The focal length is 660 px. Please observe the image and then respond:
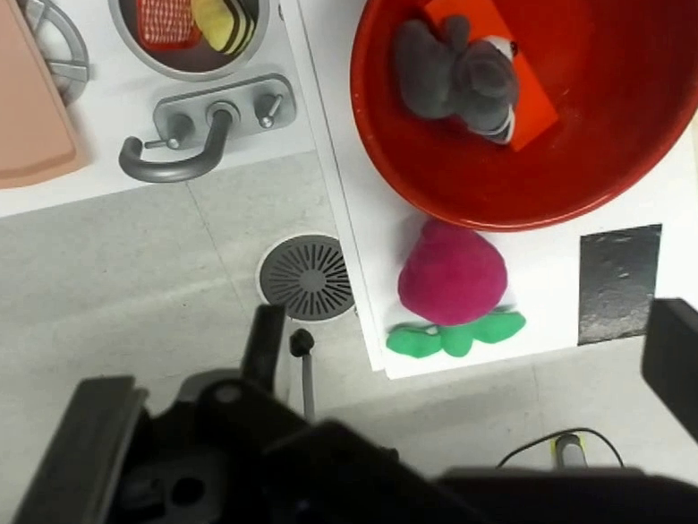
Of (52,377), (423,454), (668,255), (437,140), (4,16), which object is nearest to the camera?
(437,140)

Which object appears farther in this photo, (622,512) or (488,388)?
(488,388)

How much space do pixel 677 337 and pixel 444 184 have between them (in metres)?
0.196

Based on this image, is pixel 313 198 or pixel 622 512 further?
pixel 313 198

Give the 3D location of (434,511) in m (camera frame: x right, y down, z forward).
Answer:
(0.010, 0.030, 0.078)

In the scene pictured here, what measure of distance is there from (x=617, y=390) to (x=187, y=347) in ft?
3.482

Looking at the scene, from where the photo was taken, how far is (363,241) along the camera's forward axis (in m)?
0.389

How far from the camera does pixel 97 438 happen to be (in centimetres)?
10.1

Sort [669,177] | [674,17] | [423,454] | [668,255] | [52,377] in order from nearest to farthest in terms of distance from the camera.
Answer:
[674,17], [669,177], [668,255], [52,377], [423,454]

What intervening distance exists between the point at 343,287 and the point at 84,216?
54.3 cm

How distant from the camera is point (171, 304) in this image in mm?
1435

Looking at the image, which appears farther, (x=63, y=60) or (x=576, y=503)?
(x=63, y=60)

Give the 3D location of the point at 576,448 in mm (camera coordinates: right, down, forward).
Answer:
(605, 495, 1747)

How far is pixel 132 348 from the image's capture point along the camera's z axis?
4.923 feet

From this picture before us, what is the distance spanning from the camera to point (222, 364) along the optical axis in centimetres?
153.6

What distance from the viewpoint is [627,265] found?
15.90 inches

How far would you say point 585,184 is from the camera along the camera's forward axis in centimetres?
32.9

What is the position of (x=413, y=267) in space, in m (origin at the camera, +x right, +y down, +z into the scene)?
(0.036, 0.003, 0.367)

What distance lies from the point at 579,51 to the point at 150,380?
4.622ft

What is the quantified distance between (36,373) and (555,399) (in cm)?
125.9

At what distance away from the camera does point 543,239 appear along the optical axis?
392 millimetres

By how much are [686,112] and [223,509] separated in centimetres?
27.6

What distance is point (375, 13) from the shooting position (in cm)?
27.4
